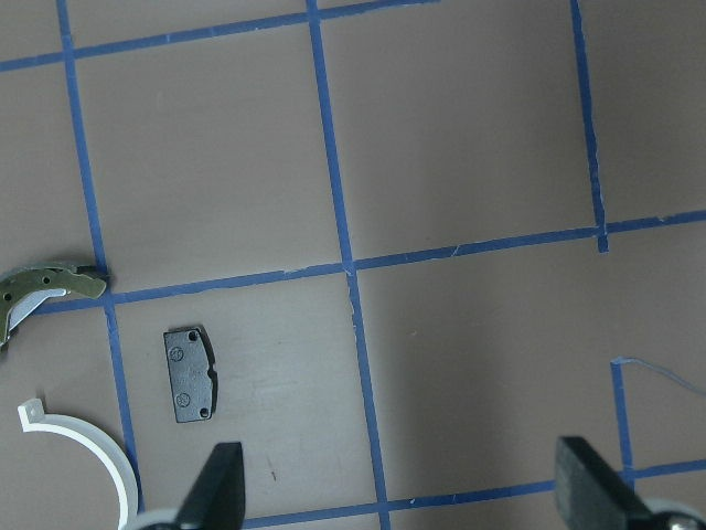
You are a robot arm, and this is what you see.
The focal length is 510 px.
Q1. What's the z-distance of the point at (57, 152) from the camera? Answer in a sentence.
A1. The camera is 49.6 centimeters from the point at (57, 152).

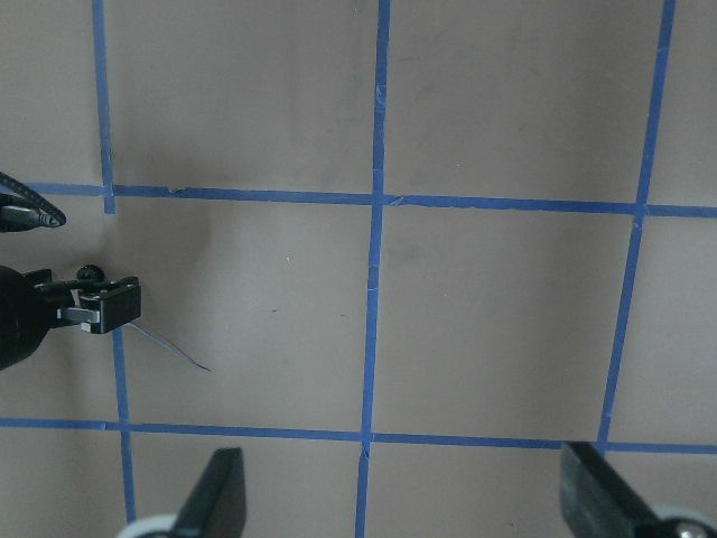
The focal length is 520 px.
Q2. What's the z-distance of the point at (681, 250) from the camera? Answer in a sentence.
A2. The camera is 48.0 centimeters from the point at (681, 250).

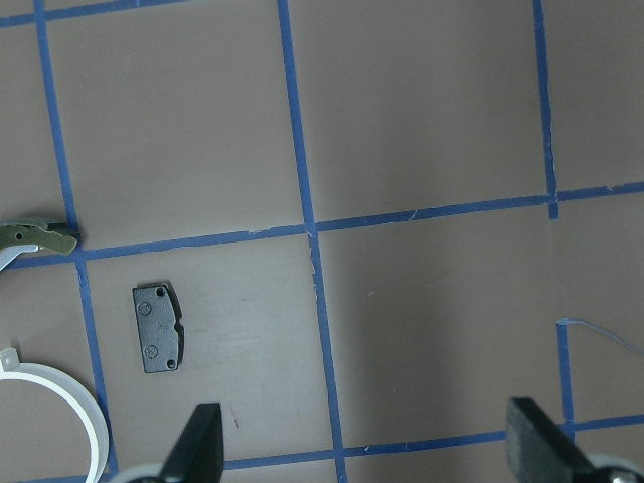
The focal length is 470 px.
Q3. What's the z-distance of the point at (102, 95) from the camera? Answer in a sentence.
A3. The camera is 46.2 centimeters from the point at (102, 95).

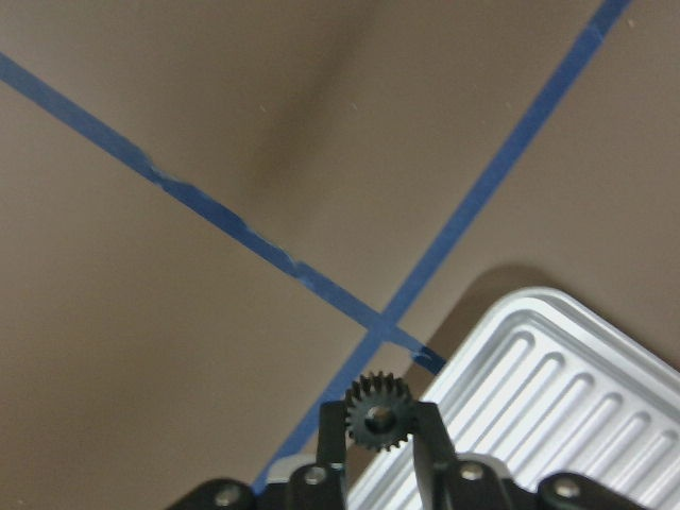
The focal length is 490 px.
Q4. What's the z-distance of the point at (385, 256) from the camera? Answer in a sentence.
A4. The camera is 23.5 centimeters from the point at (385, 256).

